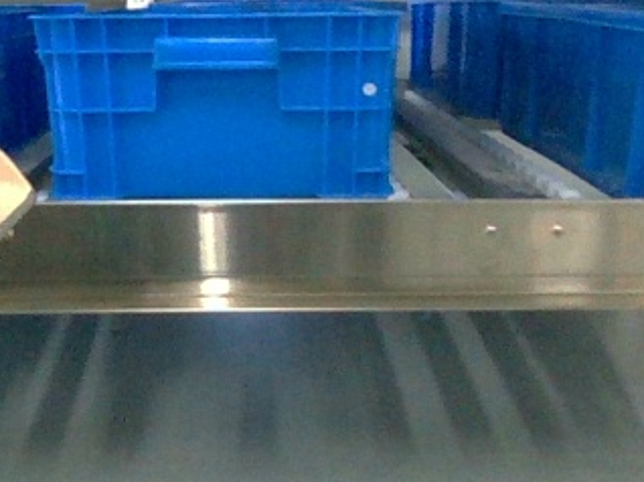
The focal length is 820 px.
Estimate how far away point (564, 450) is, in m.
0.984
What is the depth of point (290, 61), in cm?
67.6
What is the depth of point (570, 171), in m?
0.881
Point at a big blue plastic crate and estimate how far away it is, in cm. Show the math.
Position in the image: (221, 98)
Opposite edges: (49, 99), (391, 99)
Span in pixels = 391 - 49 = 342 px
Real span ≈ 29.0 cm
Depth = focal length * real span / span in pixels = 820 * 29.0 / 342 = 69.5 cm
